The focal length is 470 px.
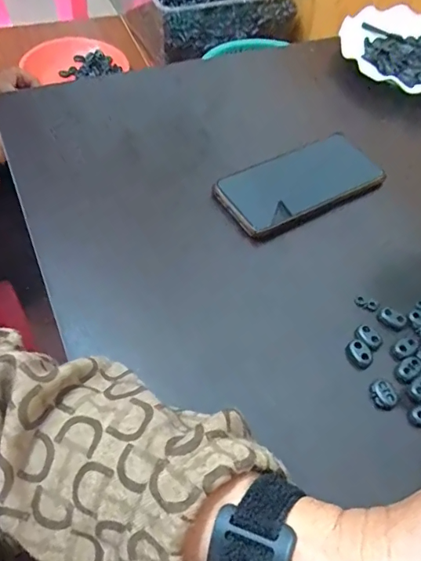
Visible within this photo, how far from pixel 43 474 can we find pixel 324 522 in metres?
0.139

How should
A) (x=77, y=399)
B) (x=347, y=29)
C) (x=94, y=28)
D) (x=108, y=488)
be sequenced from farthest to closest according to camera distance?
(x=94, y=28)
(x=347, y=29)
(x=77, y=399)
(x=108, y=488)

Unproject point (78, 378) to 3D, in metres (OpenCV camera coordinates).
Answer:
(-0.077, 0.057, 0.266)

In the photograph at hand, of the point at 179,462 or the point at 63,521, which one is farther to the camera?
the point at 63,521

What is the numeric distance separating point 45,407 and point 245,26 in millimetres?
844

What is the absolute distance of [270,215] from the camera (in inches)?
16.72

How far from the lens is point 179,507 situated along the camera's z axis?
0.635ft

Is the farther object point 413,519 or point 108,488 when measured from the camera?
point 108,488

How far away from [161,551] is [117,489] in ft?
0.124

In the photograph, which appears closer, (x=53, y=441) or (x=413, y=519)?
(x=413, y=519)

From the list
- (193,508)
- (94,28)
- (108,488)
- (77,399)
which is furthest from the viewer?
(94,28)

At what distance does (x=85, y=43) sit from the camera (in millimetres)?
884

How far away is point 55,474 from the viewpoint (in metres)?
0.230

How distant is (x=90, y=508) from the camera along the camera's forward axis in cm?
21.9

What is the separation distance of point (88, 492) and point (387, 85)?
52.5 cm

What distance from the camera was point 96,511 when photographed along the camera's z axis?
21.8cm

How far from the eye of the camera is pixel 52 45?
0.871m

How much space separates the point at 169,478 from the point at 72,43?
89.6 cm

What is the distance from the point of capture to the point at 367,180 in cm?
45.6

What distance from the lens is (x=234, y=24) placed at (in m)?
0.881

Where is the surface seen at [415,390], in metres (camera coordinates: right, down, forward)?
(0.145, 0.079, 0.333)

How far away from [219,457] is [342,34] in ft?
1.791

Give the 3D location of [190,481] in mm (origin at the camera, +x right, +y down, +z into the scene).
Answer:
(-9, 87, 198)
